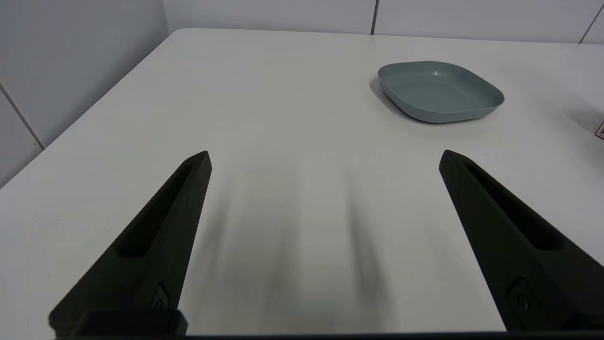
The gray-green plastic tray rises 0.021 metres from the table.
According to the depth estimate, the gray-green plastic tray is 0.401 metres from the camera.
